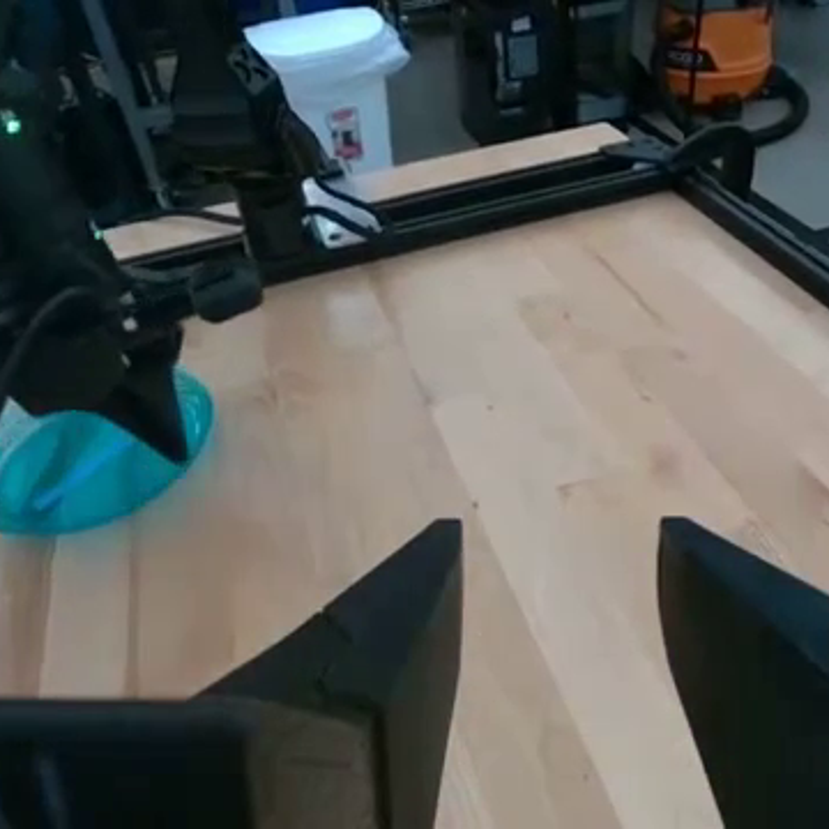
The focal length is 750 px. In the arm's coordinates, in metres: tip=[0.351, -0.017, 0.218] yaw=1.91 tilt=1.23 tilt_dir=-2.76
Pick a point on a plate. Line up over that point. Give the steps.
Plate: pixel (90, 461)
Where the gripper would land: below the picture
Gap right in the picture ≈ -0.271 m
Gap up in the picture ≈ 0.254 m
Picture right, in the arm's axes = (cos(yaw), sin(yaw)) = (cos(1.91), sin(1.91)) = (-0.333, 0.943)
Picture up, in the arm's axes = (-sin(yaw), cos(yaw)) = (-0.943, -0.333)
Move = gap right · picture right + gap up · picture up = -0.271 · (-0.333, 0.943) + 0.254 · (-0.943, -0.333) = (-0.149, -0.340) m
Goal = tip + move = (0.351, -0.017) + (-0.149, -0.340) = (0.202, -0.357) m
Distance to move = √((-0.149)² + (-0.340)²) = 0.371 m
Already lined up (within 0.02 m)? 0.371 ≥ 0.02, so no
